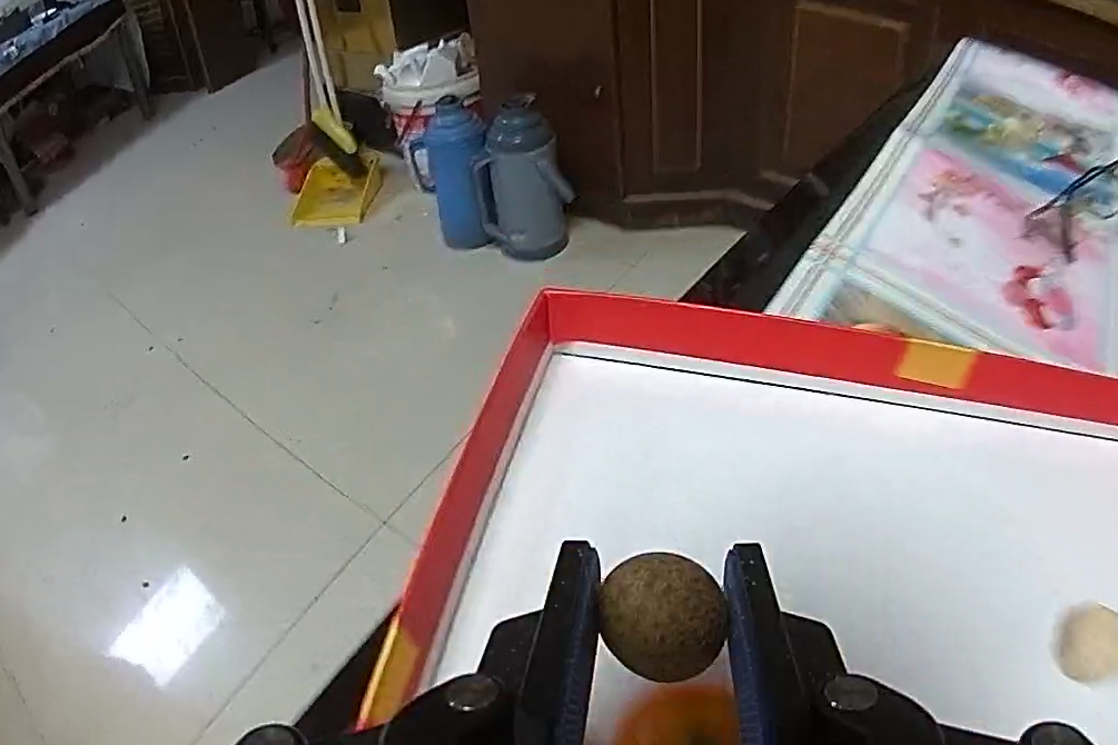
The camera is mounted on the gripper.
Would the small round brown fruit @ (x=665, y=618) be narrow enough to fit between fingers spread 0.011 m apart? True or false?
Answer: false
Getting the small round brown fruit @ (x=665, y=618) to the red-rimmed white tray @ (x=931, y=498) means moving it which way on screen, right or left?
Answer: right
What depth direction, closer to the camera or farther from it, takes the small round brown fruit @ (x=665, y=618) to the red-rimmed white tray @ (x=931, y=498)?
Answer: farther
